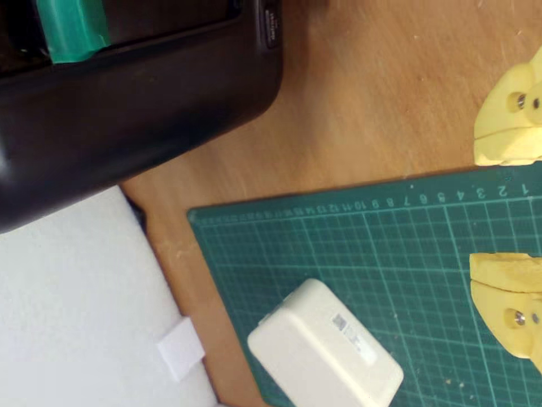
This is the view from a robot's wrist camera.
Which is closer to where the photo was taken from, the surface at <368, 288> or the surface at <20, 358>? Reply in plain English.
Of the surface at <368, 288> and the surface at <20, 358>, nearest the camera position is the surface at <368, 288>.

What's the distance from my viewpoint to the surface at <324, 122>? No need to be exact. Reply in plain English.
The distance from the camera to the surface at <324, 122> is 39 centimetres.

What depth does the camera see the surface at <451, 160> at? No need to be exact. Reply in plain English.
The depth of the surface at <451, 160> is 33 centimetres.

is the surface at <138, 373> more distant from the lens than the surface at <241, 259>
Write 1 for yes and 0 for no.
1

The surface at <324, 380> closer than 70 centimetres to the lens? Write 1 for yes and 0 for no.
1

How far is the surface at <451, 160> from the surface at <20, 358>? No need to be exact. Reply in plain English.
The distance from the surface at <451, 160> to the surface at <20, 358> is 55 centimetres.

